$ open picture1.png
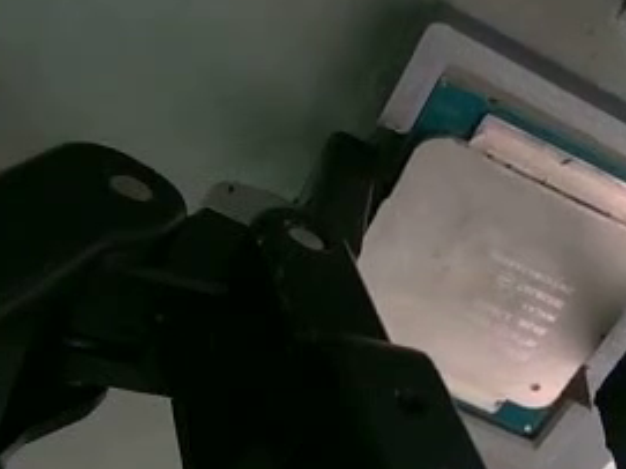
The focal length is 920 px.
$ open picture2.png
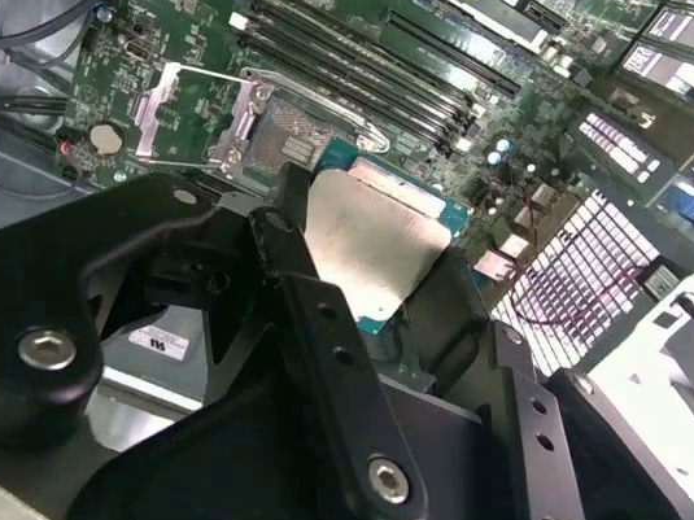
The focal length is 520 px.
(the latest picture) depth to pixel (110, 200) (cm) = 9.2
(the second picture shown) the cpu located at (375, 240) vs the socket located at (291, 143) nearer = cpu
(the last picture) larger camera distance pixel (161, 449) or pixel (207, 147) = pixel (207, 147)
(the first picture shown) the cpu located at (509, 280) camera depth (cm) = 14.4
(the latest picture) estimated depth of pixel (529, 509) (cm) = 7.0
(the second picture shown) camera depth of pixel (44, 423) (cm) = 5.7
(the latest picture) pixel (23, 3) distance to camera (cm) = 30.0
